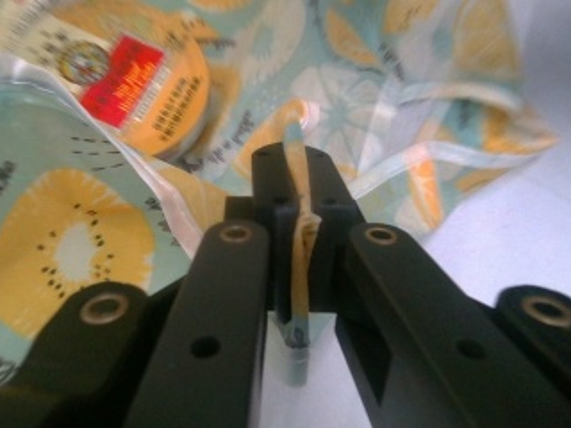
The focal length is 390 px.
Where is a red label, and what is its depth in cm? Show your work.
Location: (111, 95)
Edges: (109, 71), (141, 94)
Size in pixels = √((141 − 109)² + (94 − 71)²) = 39 px
Physical size ≈ 1.4 cm
Distance = focal length × physical size ÷ size in pixels = 390 × 1.4 ÷ 39 = 14.0 cm
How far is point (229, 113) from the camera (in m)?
0.168
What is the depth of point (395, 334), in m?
0.062
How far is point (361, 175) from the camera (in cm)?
17.3
